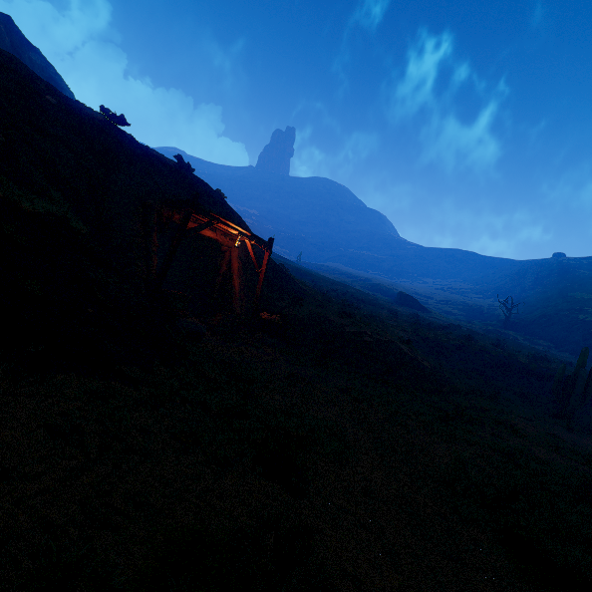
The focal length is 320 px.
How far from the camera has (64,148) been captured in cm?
1116

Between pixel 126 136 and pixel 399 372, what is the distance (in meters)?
17.1

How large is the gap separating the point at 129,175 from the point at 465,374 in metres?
22.9

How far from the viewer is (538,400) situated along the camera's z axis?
69.0 feet

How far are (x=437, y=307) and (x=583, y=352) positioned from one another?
173 ft

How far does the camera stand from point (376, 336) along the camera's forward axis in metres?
16.3

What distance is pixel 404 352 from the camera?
16033 millimetres

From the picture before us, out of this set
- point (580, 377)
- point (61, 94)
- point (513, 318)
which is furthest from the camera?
point (513, 318)

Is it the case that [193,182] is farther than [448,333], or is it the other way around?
[448,333]

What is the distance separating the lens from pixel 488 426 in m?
11.0

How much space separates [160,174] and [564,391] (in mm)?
24510

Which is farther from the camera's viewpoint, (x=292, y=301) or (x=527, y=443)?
(x=292, y=301)

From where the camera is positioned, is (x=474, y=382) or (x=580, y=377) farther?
(x=474, y=382)

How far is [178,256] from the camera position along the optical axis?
19363mm

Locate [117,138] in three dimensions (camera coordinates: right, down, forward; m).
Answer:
(-7.67, -6.77, 13.94)

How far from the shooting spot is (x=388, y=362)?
1492cm

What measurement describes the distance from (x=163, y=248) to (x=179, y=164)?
5072mm

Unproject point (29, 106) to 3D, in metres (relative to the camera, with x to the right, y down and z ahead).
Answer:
(-9.17, -6.52, 11.28)

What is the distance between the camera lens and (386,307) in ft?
144

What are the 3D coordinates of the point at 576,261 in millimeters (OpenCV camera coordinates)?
(68915, -8465, 76665)

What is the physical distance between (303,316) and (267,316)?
8.30 feet

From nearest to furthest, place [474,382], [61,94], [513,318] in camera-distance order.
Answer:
[61,94] < [474,382] < [513,318]

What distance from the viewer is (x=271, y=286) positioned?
1927 centimetres
